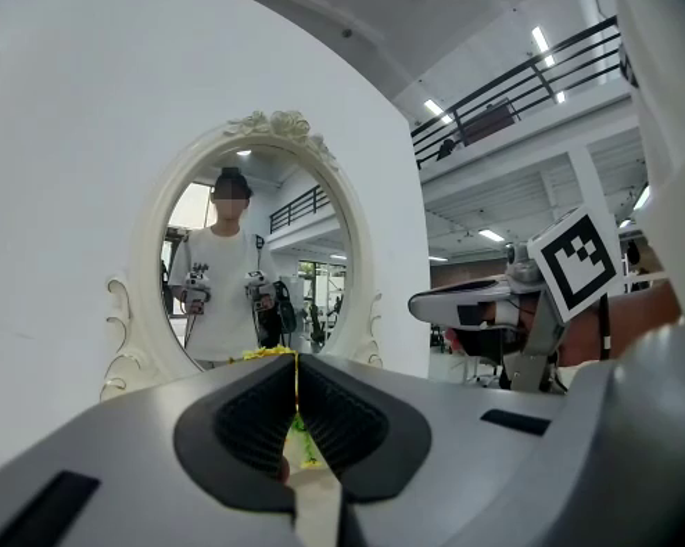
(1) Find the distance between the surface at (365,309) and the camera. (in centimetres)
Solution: approx. 55.6 cm
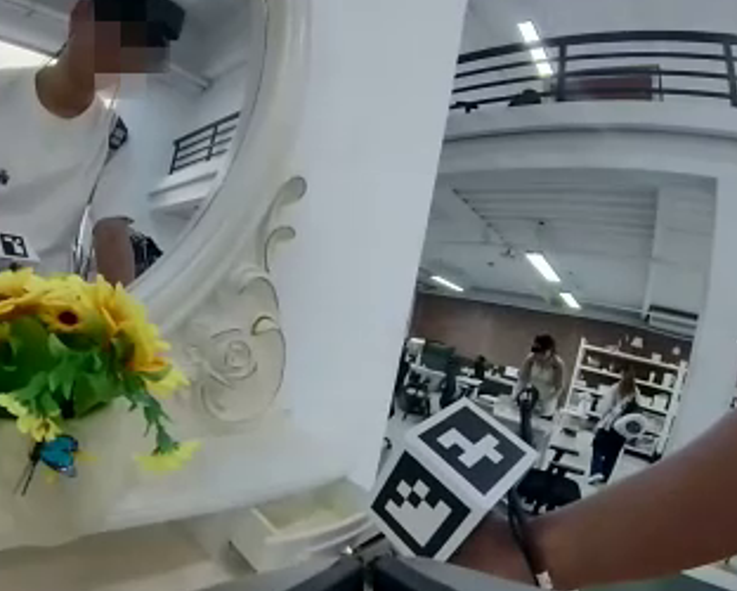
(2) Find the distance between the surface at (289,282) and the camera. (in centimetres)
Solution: approx. 46.4 cm
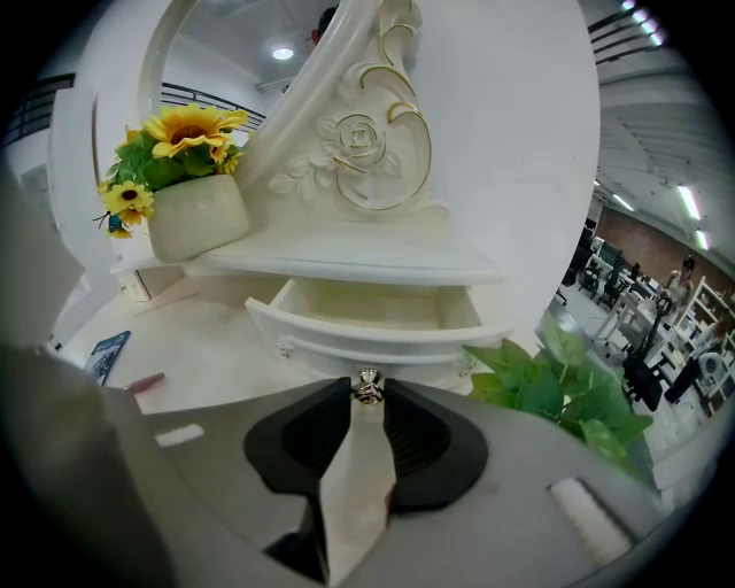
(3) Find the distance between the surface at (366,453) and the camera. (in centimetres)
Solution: approx. 9.7 cm
